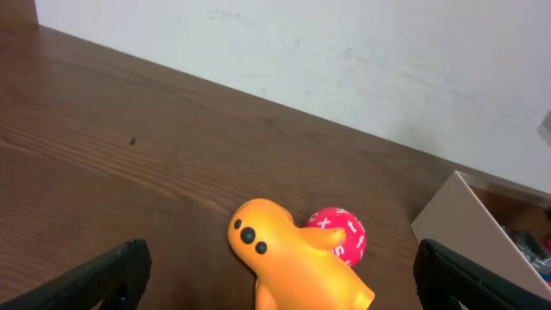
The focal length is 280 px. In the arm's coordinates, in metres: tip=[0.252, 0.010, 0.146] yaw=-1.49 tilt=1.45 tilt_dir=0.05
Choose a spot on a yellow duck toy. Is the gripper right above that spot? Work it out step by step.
Yellow duck toy: pixel (306, 281)
Going straight down, the gripper lands: below the picture
Offset right in the picture ≈ 0.059 m
Offset up in the picture ≈ 0.066 m
Picture right, in the arm's axes = (cos(yaw), sin(yaw)) = (cos(-1.49), sin(-1.49)) = (0.081, -0.997)
Picture up, in the arm's axes = (-sin(yaw), cos(yaw)) = (0.997, 0.081)
Move = offset right × picture right + offset up × picture up = 0.059 × (0.081, -0.997) + 0.066 × (0.997, 0.081) = (0.071, -0.053) m
Target = tip + move = (0.252, 0.010) + (0.071, -0.053) = (0.323, -0.043) m
Length of the move = √(0.071² + (-0.053)²) = 0.089 m
Lined up (within 0.02 m)? 0.089 ≥ 0.02, so no
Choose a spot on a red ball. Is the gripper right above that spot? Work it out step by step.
Red ball: pixel (331, 218)
Going straight down, the gripper lands: below the picture
Offset right in the picture ≈ 0.088 m
Offset up in the picture ≈ 0.136 m
Picture right, in the arm's axes = (cos(yaw), sin(yaw)) = (cos(-1.49), sin(-1.49)) = (0.081, -0.997)
Picture up, in the arm's axes = (-sin(yaw), cos(yaw)) = (0.997, 0.081)
Move = offset right × picture right + offset up × picture up = 0.088 × (0.081, -0.997) + 0.136 × (0.997, 0.081) = (0.143, -0.077) m
Target = tip + move = (0.252, 0.010) + (0.143, -0.077) = (0.395, -0.067) m
Length of the move = √(0.143² + (-0.077)²) = 0.162 m
Lined up (within 0.02 m)? 0.162 ≥ 0.02, so no
